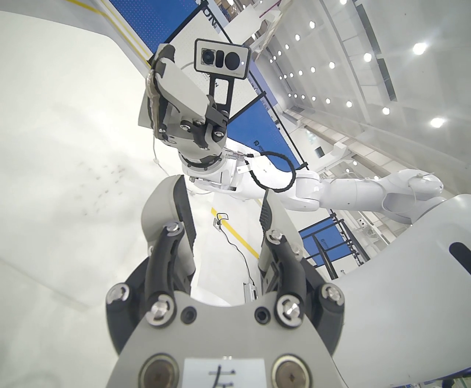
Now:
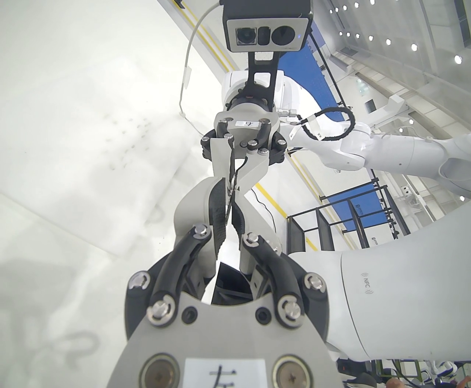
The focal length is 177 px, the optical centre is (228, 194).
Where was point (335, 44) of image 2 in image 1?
[285, 103]
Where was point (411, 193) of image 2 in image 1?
[366, 224]
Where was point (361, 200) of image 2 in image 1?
[324, 235]
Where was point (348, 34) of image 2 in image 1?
[295, 96]
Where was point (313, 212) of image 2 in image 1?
hidden
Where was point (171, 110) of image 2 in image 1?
[144, 157]
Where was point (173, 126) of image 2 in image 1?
[146, 172]
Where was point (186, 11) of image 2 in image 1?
hidden
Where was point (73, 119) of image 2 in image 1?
[48, 165]
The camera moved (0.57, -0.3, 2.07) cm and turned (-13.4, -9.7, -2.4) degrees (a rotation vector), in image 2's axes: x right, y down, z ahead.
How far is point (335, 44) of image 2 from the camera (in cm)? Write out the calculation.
Same point in image 1: (285, 103)
Lens distortion: too large to triangulate
Estimated depth ≈ 500.5 cm
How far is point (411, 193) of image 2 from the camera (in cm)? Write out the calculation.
Same point in image 1: (366, 224)
Lens distortion: too large to triangulate
Estimated depth ≈ 424.4 cm
